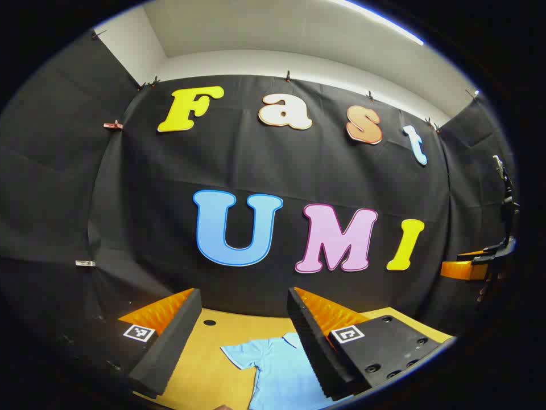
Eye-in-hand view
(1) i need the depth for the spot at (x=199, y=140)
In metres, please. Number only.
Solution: 0.657
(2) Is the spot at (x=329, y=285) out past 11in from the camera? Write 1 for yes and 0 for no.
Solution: 1
